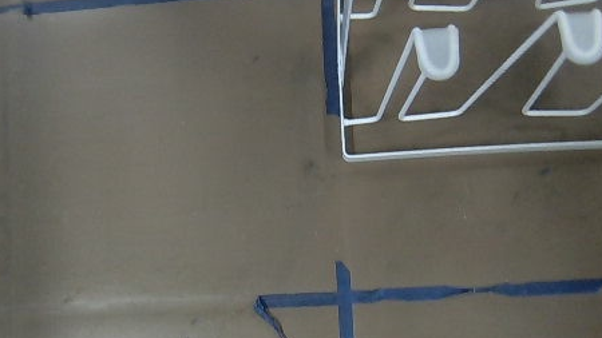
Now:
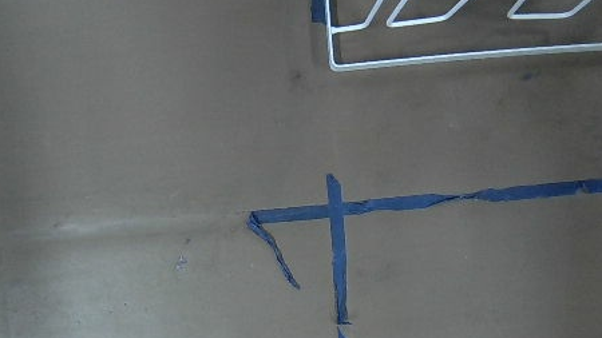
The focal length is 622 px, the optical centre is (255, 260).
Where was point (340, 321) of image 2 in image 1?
out of view
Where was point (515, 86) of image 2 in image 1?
[531, 180]
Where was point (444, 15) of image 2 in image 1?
[457, 110]
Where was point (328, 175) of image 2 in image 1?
[338, 262]
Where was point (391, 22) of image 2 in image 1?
[403, 115]
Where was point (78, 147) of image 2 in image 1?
[94, 225]
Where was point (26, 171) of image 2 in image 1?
[43, 247]
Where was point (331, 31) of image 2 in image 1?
[344, 123]
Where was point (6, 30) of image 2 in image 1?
[36, 114]
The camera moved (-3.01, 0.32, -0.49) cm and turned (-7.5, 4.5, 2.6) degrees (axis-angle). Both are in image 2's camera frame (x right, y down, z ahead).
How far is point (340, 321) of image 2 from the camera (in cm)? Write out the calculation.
Match in image 1: out of view, so can't triangulate
Depth ~ 46.3 cm
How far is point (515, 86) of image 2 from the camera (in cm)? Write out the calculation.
Match in image 1: (531, 180)
Lens distortion: small
With the camera's turn undone = (531, 180) rotated by (7.5, -4.5, -2.6) degrees = (475, 88)
Parallax in x = 475 - 515 = -40 px
Pixels from centre = 475 - 255 = 220 px
Depth = (focal length * move right - pixels from centre * move ahead) / parallax = (622 * (-3.01) - 220 * (-0.49)) / (-40) = (-1872.22 - (-107.8)) / (-40) = -1764.42 / (-40) = 44.1 cm
